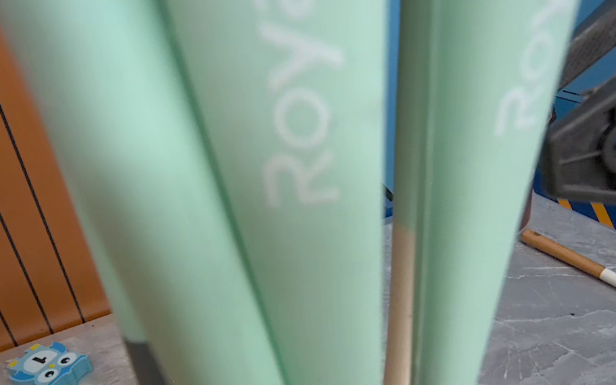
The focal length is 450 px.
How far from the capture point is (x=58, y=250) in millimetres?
538

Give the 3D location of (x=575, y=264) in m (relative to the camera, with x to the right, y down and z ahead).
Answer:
(0.367, 0.092, 0.584)

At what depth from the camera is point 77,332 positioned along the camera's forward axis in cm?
52.4

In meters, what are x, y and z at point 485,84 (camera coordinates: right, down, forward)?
(0.020, -0.011, 0.051)

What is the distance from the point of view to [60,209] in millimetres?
528

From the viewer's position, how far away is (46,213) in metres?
0.52

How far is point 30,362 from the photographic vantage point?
46.5 centimetres

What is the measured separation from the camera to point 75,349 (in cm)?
49.9

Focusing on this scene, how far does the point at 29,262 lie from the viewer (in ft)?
1.73

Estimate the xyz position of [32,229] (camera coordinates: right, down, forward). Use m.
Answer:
(-0.294, 0.042, 0.521)

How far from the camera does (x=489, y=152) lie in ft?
0.17

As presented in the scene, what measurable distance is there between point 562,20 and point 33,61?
2.15 inches

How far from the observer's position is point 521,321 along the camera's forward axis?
1.622 ft
